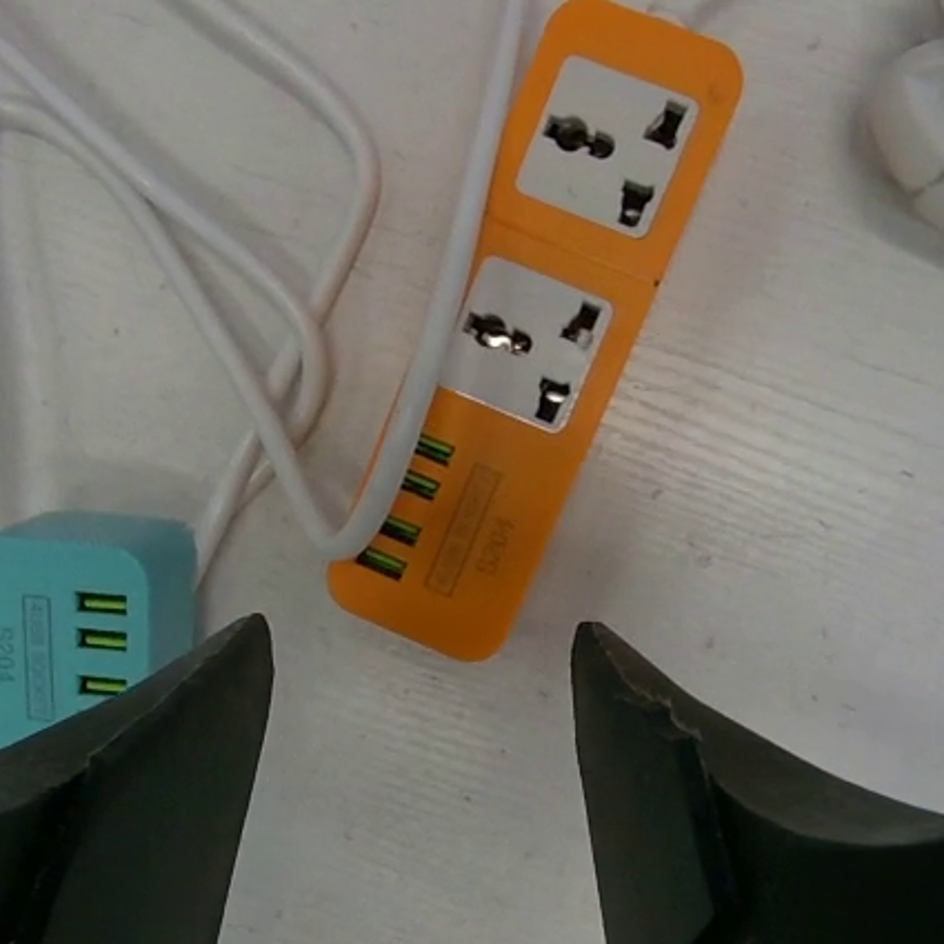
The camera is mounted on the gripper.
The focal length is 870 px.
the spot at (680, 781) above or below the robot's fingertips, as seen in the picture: Below.
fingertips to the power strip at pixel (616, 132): 132mm.
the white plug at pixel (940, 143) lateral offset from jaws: 114mm right.
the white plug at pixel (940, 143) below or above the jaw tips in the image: Above.
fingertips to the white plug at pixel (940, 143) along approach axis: 111mm.
